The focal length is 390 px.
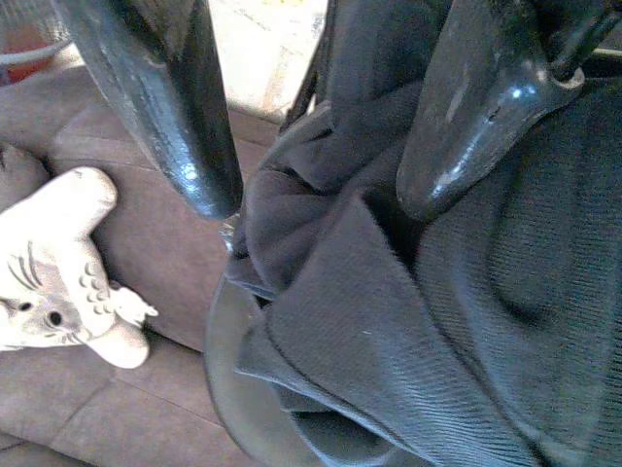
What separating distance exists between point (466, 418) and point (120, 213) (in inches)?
27.10

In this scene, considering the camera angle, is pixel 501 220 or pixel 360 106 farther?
pixel 360 106

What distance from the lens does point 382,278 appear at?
9.6cm

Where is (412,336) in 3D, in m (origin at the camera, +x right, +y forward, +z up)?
(0.024, 0.091, -0.023)

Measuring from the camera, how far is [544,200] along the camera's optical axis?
7.6 centimetres

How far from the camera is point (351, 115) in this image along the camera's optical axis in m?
0.13

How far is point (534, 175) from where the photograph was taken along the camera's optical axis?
0.08 metres

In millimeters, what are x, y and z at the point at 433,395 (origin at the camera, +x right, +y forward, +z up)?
(29, 90, -37)

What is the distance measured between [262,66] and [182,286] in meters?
0.48

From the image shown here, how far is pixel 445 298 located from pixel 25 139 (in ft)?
2.60

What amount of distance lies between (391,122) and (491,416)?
0.285 feet

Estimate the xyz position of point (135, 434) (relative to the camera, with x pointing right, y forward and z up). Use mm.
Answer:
(-365, 808, -413)

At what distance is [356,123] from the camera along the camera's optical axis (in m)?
0.13

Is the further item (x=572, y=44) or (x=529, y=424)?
(x=529, y=424)

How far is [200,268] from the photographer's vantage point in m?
0.67

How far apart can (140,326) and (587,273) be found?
0.90 m

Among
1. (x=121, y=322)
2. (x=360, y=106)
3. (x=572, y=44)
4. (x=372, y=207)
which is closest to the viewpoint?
(x=572, y=44)

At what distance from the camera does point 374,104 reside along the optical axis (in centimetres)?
12.6

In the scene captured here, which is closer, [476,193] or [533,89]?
[533,89]

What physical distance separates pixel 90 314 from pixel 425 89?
81.7 cm

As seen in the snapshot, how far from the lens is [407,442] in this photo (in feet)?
0.33

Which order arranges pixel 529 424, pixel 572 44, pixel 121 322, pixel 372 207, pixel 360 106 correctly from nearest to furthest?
pixel 572 44 < pixel 529 424 < pixel 372 207 < pixel 360 106 < pixel 121 322

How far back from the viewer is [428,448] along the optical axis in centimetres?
9.9
